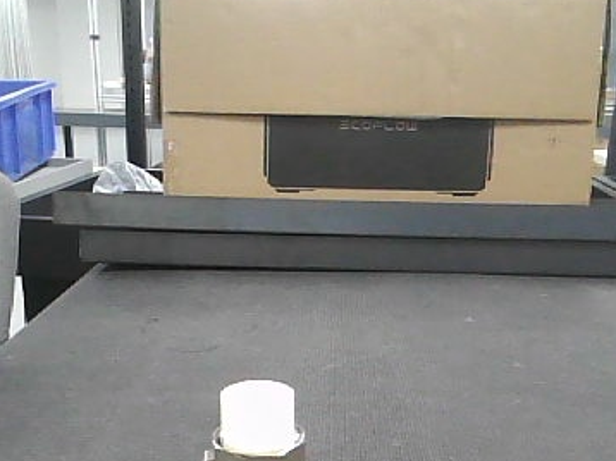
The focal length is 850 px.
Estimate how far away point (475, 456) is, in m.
0.508
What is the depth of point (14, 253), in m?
1.135
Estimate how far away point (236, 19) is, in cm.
86.4
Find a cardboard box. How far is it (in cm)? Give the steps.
Location: (396, 93)
Edges: (163, 91), (598, 96)
Size in the image = √((598 − 163)² + (96 − 91)²) = 435 px
True size ≈ 44.9 cm
Depth = focal length × true size ÷ size in the image = 850 × 44.9 ÷ 435 = 87.7 cm
